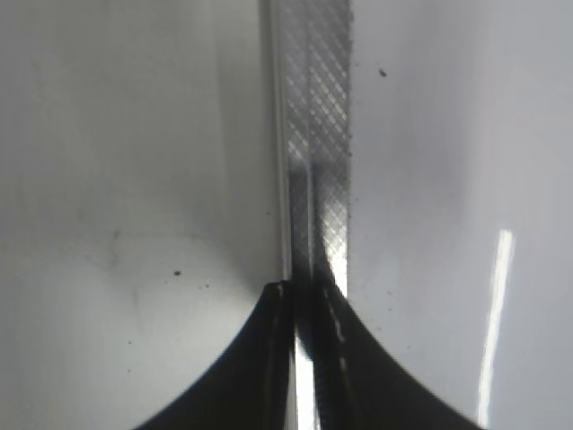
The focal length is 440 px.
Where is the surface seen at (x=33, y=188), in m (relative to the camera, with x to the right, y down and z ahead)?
(-0.064, -0.007, 0.113)

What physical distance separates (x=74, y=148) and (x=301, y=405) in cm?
9.9

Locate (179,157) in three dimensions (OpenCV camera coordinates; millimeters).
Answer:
(-28, -15, 116)

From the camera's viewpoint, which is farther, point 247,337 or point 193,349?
point 193,349

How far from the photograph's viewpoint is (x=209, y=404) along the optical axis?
68 mm

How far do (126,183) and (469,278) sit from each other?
106mm

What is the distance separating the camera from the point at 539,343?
154mm

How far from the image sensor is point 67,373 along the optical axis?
132 millimetres

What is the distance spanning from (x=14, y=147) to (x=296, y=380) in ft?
0.33

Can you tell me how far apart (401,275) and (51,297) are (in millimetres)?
101

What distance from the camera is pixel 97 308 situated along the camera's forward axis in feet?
0.42

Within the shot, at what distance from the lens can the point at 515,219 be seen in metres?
0.14

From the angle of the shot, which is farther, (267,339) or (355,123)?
(355,123)

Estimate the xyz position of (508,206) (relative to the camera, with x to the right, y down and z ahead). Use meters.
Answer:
(0.067, -0.002, 0.133)

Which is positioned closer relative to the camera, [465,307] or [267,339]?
[267,339]

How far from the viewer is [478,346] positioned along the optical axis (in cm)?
15.0

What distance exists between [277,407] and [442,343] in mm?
91

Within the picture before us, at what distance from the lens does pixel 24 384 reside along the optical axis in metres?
0.13

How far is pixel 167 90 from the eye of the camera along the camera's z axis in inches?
4.32

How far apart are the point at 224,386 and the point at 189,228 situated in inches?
2.27

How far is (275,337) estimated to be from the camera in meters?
0.09

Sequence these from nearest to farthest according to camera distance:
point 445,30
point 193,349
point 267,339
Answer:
point 267,339
point 445,30
point 193,349

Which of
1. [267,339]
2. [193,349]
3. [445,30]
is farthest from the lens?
[193,349]
